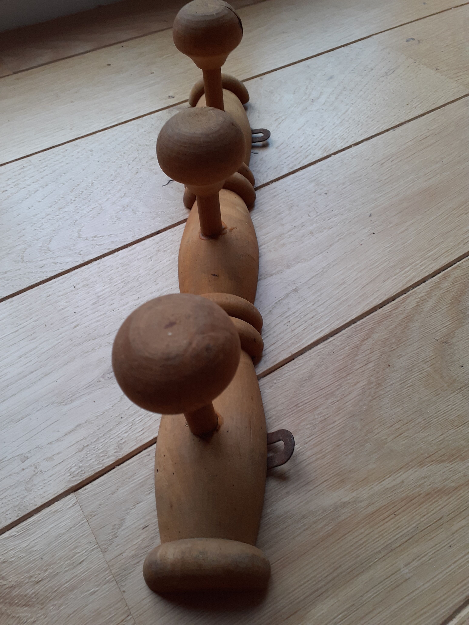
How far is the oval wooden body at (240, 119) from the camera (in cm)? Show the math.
Edges: (198, 100), (249, 160)
True size ≈ 6.8 cm
Size in the image = √((249 − 198)² + (160 − 100)²) = 79 px
Focal length ≈ 490 px
Depth = focal length × true size / size in the image = 490 × 6.8 / 79 = 42.2 cm
